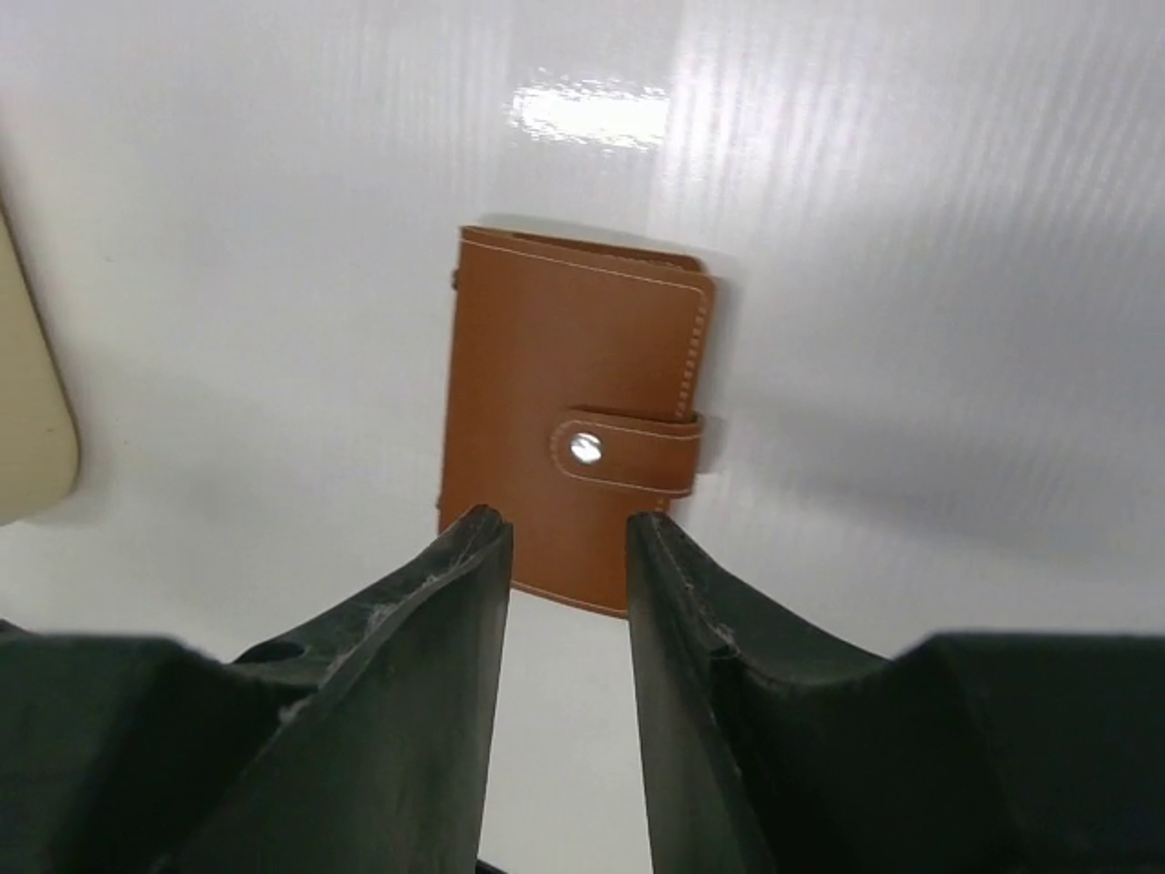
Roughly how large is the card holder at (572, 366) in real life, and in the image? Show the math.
True span ≈ 10.7 cm
Edges: (546, 598), (593, 243)
Apparent span = √((593 - 546)² + (598 - 243)²) = 358 px
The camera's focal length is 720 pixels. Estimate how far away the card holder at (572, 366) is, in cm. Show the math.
Depth = focal length · true span / apparent span = 720 · 10.7 / 358 = 21.5 cm
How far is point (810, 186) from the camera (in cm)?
18.0
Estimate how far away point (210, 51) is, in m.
0.237
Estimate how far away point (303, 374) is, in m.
0.258
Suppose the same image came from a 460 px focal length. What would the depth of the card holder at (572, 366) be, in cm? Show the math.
Depth = focal length · true span / apparent span = 460 · 10.7 / 358 = 13.7 cm
